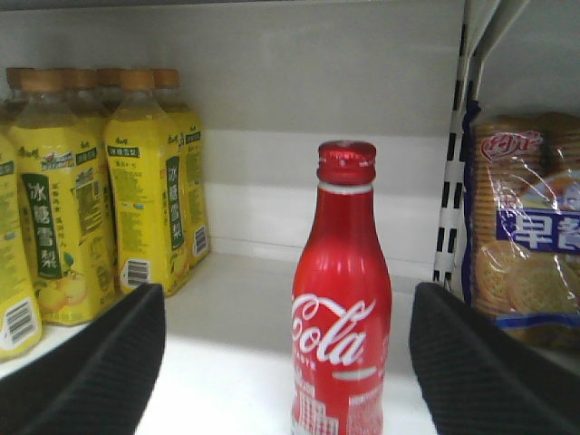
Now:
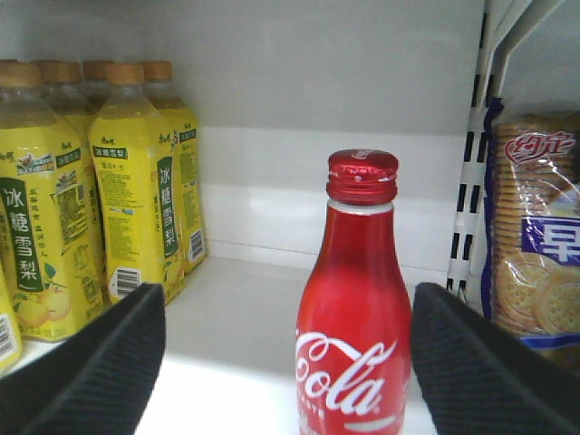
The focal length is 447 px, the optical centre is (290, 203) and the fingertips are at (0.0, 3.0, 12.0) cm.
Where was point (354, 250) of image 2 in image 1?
[340, 224]
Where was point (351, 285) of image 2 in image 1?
[337, 253]
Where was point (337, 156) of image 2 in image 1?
[325, 145]
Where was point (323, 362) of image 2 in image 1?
[314, 319]
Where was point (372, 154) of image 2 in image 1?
[354, 143]
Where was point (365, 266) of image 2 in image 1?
[349, 238]
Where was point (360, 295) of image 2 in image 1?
[344, 262]
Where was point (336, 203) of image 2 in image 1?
[325, 184]
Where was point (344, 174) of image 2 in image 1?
[331, 159]
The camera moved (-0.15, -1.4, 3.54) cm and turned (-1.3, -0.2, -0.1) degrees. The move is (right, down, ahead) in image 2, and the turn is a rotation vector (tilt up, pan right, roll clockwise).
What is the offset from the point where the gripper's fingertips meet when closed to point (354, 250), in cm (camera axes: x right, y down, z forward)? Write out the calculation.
Match in image 1: (340, 224)
Lens distortion: small
Corrected for the turn = (340, 224) rotated by (1.3, 0.2, 0.1) degrees = (342, 214)
Parallax in y = 214 − 250 = -36 px
Pixels from centre = 214 − 203 = 11 px
Depth = (focal length × move down − pixels from centre × move ahead) / parallax = (447 × (-1.4) − 11 × 3.54) / (-36) = (-625.8 − 38.94) / (-36) = -664.74 / (-36) = 18.5 cm
Right of the camera = (x − centre x) × depth / focal length = (354 − 290) × 18.5 / 447 = 2.6 cm
Down from the camera = (y − centre y) × depth / focal length = (250 − 203) × 18.5 / 447 = 1.9 cm
From the fingertips = (right, down, depth) − fingertips = (2.6, 1.9, 18.5) − (0.0, 3.0, 12.0) = (2.6, -1.1, 6.5) cm
Would closing now pinch that exact spot? no
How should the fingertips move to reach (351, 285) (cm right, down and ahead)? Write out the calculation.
Match in image 1: (337, 253)
Lens distortion: small
Corrected for the turn = (337, 253) rotated by (1.3, 0.2, 0.1) degrees = (338, 243)
Parallax in y = 243 − 285 = -42 px
Pixels from centre = 243 − 203 = 40 px
Depth = (focal length × move down − pixels from centre × move ahead) / parallax = (447 × (-1.4) − 40 × 3.54) / (-42) = (-625.8 − 141.6) / (-42) = -767.4 / (-42) = 18.3 cm
Right of the camera = (x − centre x) × depth / focal length = (351 − 290) × 18.3 / 447 = 2.5 cm
Down from the camera = (y − centre y) × depth / focal length = (285 − 203) × 18.3 / 447 = 3.4 cm
From the fingertips = (right, down, depth) − fingertips = (2.5, 3.4, 18.3) − (0.0, 3.0, 12.0) = (2.5, 0.4, 6.3) cm
Would closing now pinch that exact spot? no
